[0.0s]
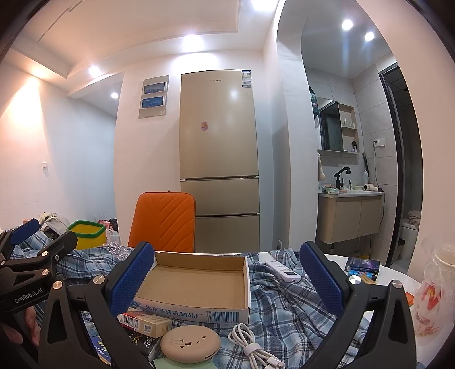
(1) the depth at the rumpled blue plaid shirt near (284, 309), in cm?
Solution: 23.6
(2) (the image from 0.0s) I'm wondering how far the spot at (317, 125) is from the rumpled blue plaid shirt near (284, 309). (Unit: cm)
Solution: 161.6
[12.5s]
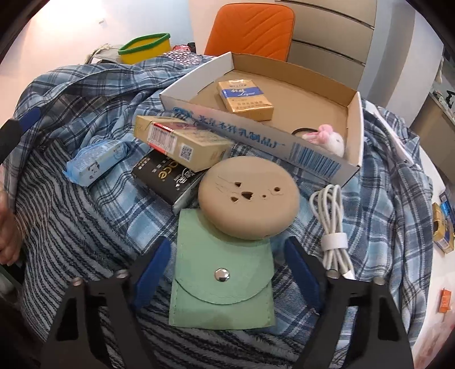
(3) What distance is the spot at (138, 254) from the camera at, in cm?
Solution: 12.4
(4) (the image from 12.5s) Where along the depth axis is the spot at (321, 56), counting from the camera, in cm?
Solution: 60.7
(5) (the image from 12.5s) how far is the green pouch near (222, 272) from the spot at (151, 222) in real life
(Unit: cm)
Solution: 8.1
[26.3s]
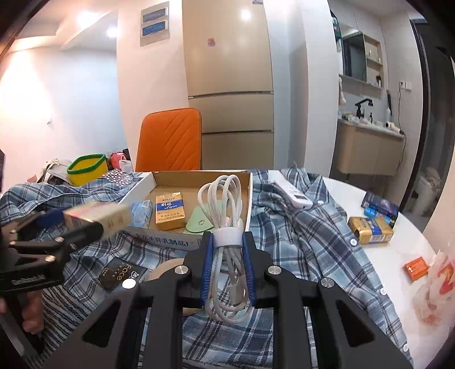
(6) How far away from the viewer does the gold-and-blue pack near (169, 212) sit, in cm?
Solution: 29.7
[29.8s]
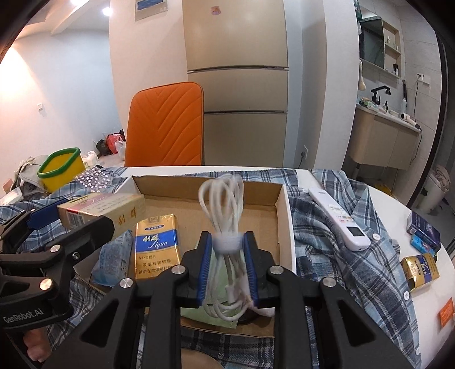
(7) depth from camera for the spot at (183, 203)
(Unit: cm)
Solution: 26.0
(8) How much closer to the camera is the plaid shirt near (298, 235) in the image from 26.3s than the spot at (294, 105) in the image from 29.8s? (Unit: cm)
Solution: 101.2
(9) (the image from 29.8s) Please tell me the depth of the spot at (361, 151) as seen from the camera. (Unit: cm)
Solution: 96.3
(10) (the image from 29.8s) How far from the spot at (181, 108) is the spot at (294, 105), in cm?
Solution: 116.2
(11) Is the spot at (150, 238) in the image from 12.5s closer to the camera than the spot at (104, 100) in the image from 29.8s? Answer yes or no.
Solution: Yes.
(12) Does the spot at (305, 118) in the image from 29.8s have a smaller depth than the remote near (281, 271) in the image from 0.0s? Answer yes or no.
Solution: No.
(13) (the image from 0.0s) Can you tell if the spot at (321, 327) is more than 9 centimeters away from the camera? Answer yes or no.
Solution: Yes.
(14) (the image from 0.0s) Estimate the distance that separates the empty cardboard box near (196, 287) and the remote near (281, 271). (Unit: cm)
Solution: 18.6
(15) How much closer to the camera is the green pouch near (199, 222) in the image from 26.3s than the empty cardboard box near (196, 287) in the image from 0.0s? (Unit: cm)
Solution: 5.7
